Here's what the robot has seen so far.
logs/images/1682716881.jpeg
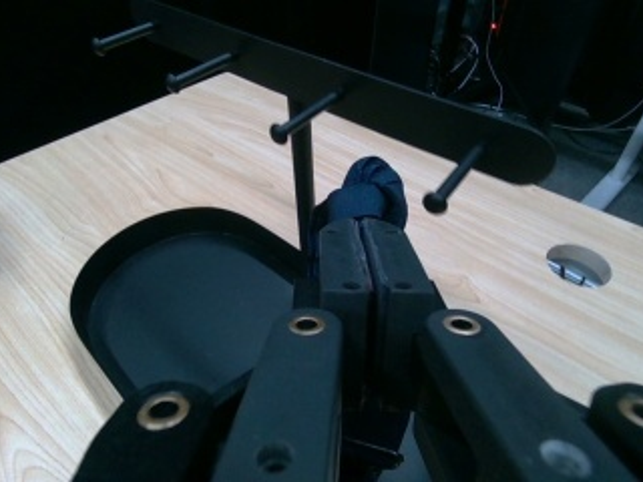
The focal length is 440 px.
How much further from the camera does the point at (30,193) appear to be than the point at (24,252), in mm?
64 mm
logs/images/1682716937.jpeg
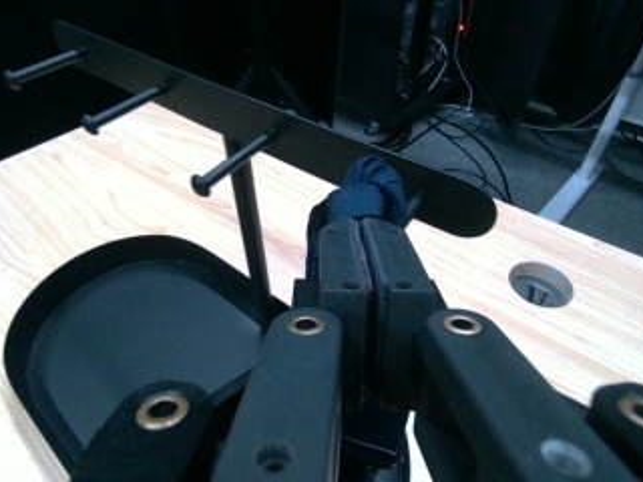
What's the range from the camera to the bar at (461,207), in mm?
145 mm
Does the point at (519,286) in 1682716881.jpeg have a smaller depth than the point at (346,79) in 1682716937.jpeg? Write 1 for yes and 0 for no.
1
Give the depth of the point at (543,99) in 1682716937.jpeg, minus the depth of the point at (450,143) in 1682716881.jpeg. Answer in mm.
1615 mm
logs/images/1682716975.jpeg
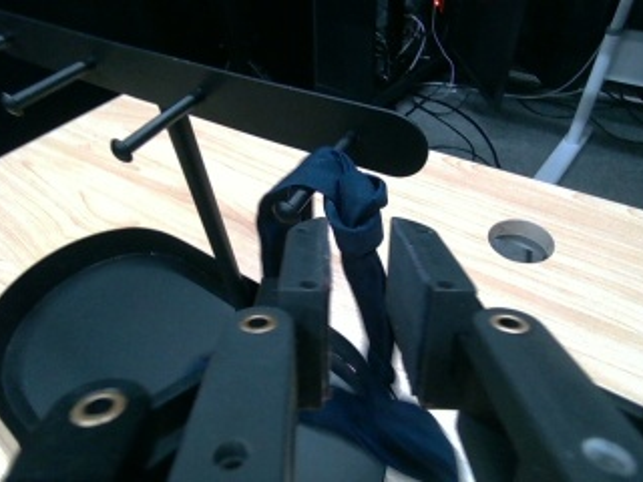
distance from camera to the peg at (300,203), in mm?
105 mm
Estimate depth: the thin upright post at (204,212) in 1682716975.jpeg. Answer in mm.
242 mm
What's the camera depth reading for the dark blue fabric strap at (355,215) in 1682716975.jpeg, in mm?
105 mm
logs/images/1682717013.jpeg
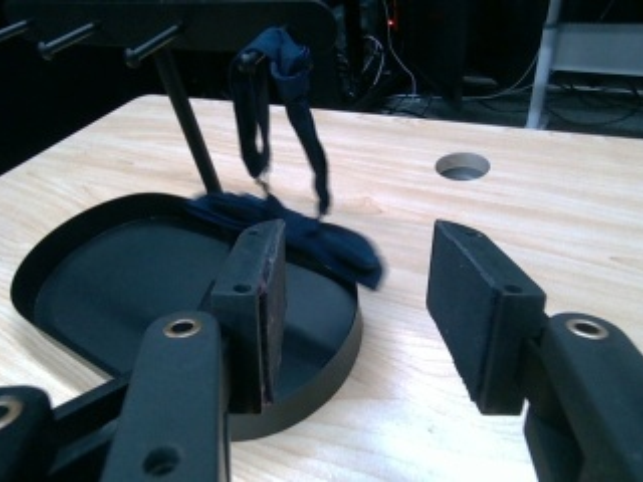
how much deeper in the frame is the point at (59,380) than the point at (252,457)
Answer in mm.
61 mm
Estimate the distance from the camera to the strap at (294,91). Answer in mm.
195 mm
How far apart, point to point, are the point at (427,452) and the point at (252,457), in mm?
93 mm
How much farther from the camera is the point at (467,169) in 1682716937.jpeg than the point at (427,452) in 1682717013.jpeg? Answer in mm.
1353 mm
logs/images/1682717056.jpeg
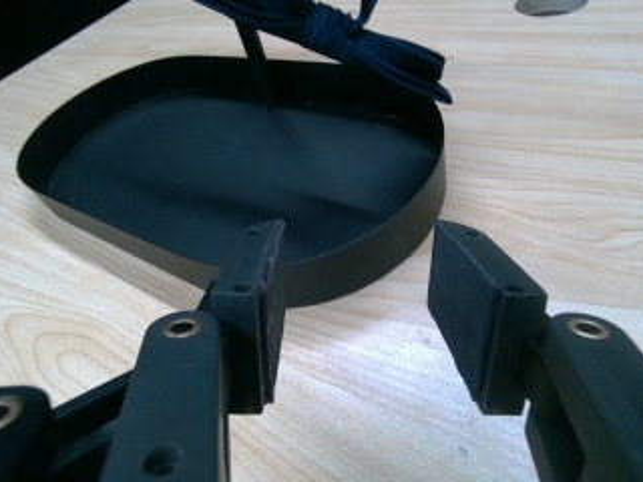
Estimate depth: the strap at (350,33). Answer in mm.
179 mm
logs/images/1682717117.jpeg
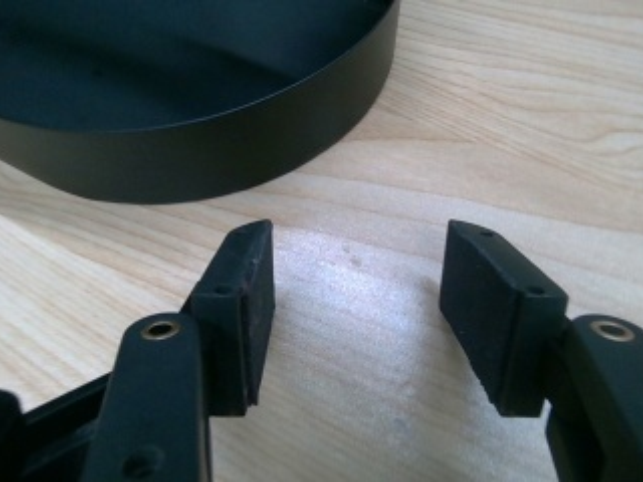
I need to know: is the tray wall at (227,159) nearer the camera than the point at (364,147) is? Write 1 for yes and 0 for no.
1
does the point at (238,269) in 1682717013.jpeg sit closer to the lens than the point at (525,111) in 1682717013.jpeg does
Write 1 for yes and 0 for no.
1
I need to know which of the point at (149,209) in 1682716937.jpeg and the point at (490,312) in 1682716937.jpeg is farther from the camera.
the point at (149,209) in 1682716937.jpeg
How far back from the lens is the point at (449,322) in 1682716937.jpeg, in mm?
72 mm
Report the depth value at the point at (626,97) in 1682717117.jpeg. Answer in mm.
145 mm
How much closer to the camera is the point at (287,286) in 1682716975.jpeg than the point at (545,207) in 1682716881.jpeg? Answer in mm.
335 mm
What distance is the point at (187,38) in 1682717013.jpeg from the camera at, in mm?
239 mm
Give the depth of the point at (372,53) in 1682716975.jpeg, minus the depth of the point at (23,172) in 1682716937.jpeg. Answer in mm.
974 mm
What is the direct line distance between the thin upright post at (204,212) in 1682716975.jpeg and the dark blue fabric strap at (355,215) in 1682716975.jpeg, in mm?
155 mm
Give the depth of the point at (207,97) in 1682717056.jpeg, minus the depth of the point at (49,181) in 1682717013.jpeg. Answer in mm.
-191 mm
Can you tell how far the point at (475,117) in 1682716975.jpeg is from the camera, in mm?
1671 mm
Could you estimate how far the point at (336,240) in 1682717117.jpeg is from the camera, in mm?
120 mm
